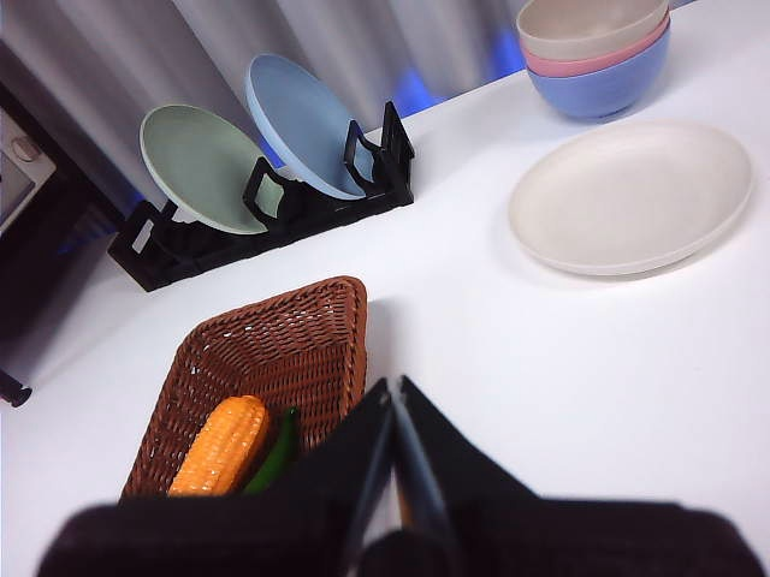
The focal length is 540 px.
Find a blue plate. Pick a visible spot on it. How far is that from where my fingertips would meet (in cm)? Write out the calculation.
Where the fingertips would meet: at (394, 391), depth ≈ 13.4 cm
Blue plate: at (301, 126), depth ≈ 64.3 cm
Ahead = object depth − fingertip depth = 64.3 − 13.4 = 50.9 cm
Right of the fingertips ≈ -11.0 cm
Down from the fingertips ≈ -21.6 cm
Total distance = √(ahead² + right² + down²) = √(50.9² + (-11.0)² + (-21.6)²) = 56.4 cm
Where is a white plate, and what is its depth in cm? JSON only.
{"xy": [632, 192], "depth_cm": 49.9}
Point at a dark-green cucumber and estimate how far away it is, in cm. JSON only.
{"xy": [277, 450], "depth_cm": 41.3}
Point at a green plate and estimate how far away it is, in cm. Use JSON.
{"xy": [205, 168], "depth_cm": 68.0}
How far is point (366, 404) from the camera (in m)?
0.11
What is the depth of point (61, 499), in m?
0.53
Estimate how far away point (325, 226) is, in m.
0.68
